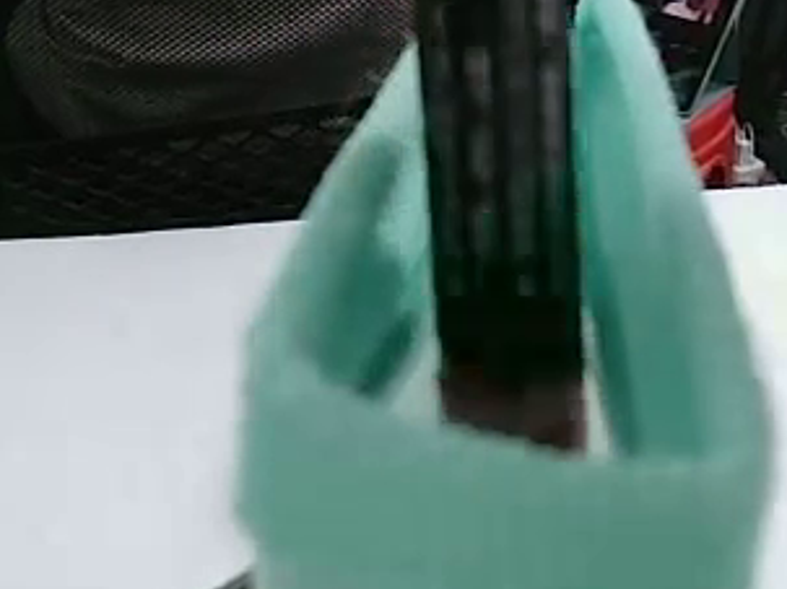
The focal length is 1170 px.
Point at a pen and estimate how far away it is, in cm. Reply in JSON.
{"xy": [492, 105], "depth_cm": 8.0}
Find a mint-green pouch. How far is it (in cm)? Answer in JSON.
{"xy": [502, 496], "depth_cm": 6.9}
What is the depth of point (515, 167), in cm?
8.2
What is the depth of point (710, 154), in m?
1.654
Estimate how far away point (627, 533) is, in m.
0.070
